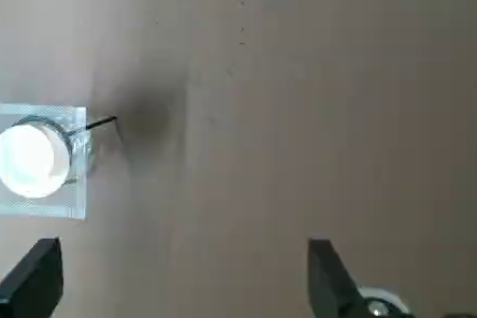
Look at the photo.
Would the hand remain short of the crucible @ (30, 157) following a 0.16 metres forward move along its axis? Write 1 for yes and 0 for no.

1

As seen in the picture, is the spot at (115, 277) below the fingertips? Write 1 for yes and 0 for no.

1

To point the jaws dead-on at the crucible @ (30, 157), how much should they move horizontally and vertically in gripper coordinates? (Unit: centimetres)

Left by 18.9 centimetres; down by 4.4 centimetres

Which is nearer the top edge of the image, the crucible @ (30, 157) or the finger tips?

The crucible @ (30, 157)

